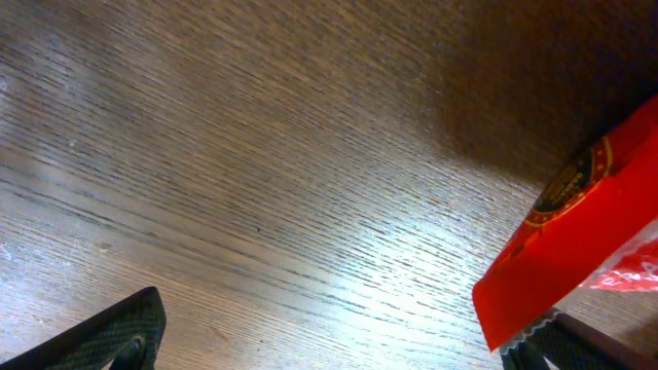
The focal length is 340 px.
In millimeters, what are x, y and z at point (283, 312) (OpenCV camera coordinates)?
(-22, 59, 154)

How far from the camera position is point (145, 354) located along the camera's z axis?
0.086m

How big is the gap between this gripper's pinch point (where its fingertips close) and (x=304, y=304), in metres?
0.060

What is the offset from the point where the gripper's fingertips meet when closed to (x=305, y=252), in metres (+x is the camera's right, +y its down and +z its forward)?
(-0.009, -0.007, 0.040)

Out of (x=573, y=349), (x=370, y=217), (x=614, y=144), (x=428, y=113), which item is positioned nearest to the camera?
(x=573, y=349)

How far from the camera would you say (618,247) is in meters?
0.067

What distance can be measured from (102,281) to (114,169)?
6.0cm

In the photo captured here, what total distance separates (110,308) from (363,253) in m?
0.087

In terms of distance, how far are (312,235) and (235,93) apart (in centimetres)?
6.0

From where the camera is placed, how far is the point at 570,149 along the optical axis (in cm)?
11.2

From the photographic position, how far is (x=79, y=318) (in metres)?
0.158

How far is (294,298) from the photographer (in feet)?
0.488

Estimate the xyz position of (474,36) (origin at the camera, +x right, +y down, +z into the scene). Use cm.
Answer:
(4.2, -4.3, 9.5)

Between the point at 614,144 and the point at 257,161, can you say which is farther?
the point at 257,161

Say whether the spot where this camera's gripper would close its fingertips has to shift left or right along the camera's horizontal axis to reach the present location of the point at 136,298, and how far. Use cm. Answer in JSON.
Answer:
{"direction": "left", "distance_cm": 4.8}

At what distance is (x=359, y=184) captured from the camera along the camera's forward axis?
0.393 feet

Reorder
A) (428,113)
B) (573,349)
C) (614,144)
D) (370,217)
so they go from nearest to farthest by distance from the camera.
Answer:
(573,349), (614,144), (428,113), (370,217)

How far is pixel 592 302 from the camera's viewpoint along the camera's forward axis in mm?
150

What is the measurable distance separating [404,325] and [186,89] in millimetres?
136

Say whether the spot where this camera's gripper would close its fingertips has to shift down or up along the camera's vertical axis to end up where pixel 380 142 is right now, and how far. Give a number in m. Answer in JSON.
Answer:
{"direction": "up", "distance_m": 0.048}

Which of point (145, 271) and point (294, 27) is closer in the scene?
point (294, 27)

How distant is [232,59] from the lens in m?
0.099

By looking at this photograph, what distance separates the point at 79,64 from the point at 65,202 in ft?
0.183

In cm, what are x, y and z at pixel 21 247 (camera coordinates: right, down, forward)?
(-12.7, 2.5, 13.6)

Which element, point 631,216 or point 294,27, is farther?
point 294,27

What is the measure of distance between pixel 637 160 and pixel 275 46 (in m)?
0.094

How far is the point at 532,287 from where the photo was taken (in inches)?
3.15
